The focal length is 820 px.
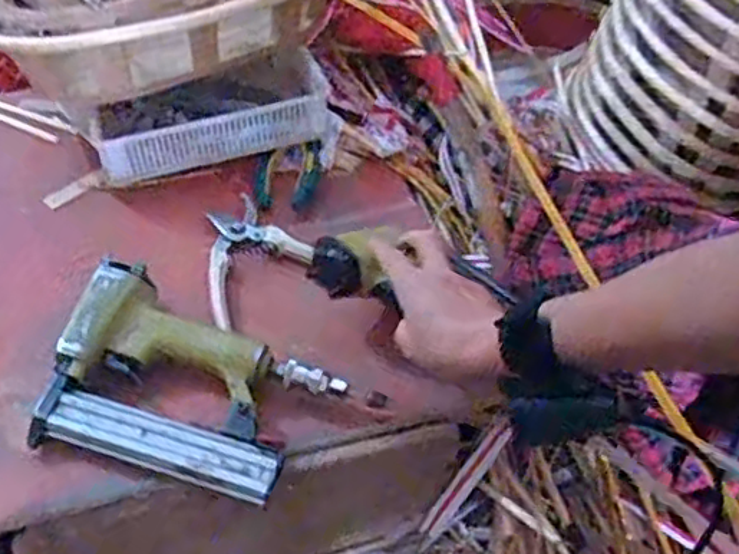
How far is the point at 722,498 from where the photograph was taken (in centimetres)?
70.0

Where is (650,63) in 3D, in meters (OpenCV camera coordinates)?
(0.272, -0.207, 0.812)

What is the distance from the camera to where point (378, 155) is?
0.854 m

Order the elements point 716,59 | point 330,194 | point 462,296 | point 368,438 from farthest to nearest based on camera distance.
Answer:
point 330,194
point 716,59
point 368,438
point 462,296

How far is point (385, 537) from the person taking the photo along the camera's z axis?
76.1 centimetres

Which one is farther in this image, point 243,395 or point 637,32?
point 637,32

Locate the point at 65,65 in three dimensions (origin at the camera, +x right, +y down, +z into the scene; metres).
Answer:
(-0.293, -0.204, 0.772)

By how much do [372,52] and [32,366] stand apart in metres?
0.479

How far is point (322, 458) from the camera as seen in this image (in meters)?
0.633

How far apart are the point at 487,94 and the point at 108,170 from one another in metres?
0.387

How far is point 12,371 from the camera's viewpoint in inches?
25.74

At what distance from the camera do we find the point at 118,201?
0.800 m

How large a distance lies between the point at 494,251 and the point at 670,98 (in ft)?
0.750

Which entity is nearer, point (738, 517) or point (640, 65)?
point (738, 517)

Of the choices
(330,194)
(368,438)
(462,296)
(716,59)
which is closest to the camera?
(462,296)

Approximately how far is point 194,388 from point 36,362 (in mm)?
132

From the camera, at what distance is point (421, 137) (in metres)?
0.904

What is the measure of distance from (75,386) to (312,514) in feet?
0.806

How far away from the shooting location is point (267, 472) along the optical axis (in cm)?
58.6

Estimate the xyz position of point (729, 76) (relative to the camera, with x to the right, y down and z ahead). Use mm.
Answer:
(316, -176, 739)

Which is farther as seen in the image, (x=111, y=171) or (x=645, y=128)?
(x=645, y=128)

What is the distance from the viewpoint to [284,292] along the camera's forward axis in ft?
2.369

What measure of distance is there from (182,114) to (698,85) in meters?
0.509
